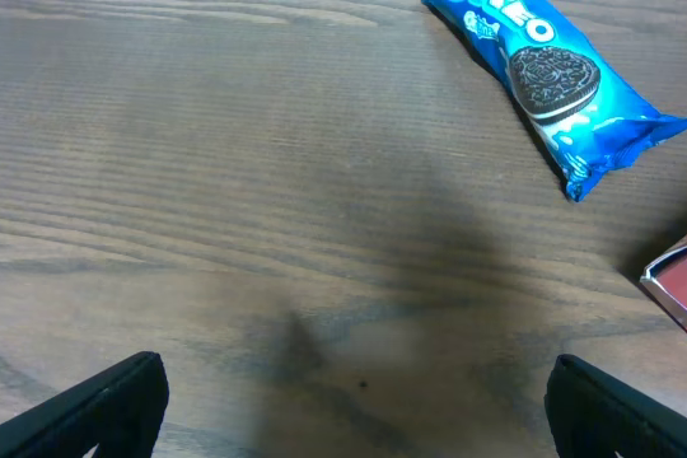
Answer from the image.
> Relative to the gripper in the camera image, which side does the blue Oreo packet at pixel 597,125 occupy, right or left?
right
> If a printed copy of the photo were rotated by 180 degrees twice, where would the blue Oreo packet at pixel 597,125 be, right or left?
right
